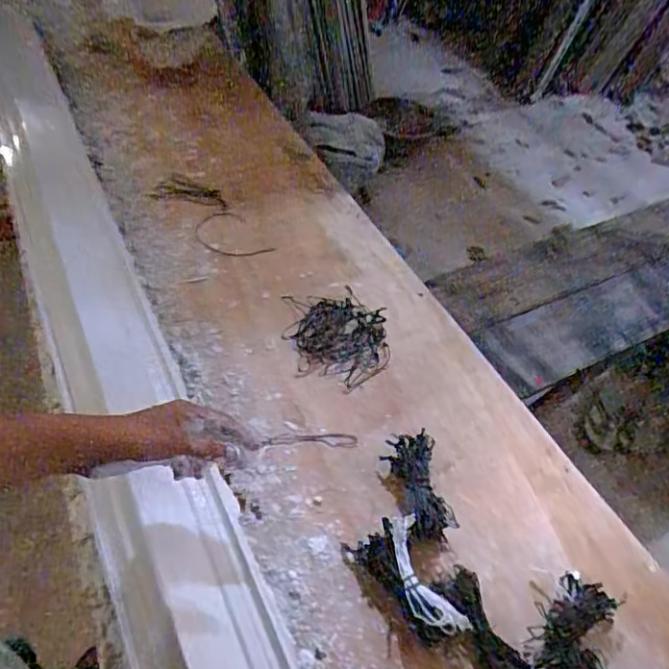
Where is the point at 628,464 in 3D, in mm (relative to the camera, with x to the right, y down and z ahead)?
(912, 404, 1701)

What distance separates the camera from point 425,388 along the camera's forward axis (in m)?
0.77

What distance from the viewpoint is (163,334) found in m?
0.85

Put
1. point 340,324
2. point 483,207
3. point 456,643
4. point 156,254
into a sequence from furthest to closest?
point 483,207 → point 156,254 → point 340,324 → point 456,643

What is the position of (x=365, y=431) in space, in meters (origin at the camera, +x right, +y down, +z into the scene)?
(0.042, 0.131, 0.743)

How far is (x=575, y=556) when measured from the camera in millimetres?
636

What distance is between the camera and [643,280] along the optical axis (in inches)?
57.72

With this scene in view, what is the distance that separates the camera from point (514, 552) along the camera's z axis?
2.093ft

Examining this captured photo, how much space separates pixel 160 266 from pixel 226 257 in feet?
0.40

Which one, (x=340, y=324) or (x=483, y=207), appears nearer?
(x=340, y=324)

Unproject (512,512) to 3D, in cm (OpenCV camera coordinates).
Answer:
(21.7, 21.7, 66.6)

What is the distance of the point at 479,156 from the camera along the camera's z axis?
2567mm

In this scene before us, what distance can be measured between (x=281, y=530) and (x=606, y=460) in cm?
139.9

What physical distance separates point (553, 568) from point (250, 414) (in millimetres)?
418

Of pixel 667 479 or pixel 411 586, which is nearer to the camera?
pixel 411 586

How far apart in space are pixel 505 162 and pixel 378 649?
243.7 centimetres

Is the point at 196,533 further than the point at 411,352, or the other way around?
the point at 411,352

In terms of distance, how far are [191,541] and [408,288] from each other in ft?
1.67

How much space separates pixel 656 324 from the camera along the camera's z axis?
135.6 centimetres

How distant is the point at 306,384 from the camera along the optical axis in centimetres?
79.4

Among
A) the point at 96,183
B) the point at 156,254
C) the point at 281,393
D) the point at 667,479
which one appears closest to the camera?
the point at 281,393

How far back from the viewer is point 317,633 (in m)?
0.58

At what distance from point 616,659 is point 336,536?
1.056ft
